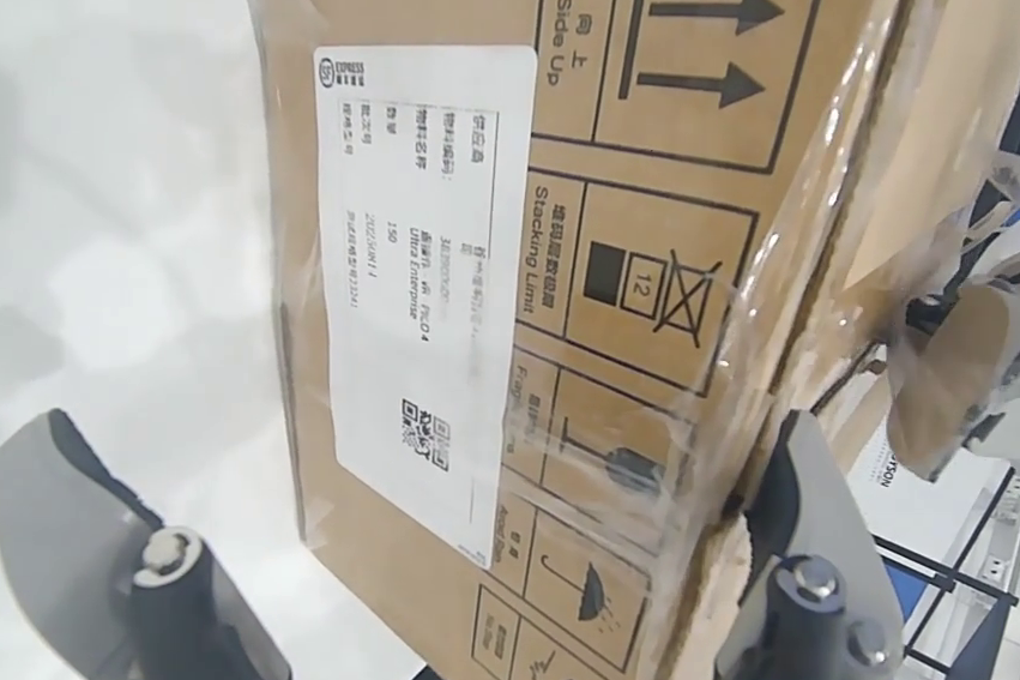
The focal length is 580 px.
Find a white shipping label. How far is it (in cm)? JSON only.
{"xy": [421, 131], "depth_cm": 12.2}
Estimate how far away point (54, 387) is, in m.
0.150
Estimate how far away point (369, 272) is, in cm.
15.0
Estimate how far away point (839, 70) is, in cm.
7.2
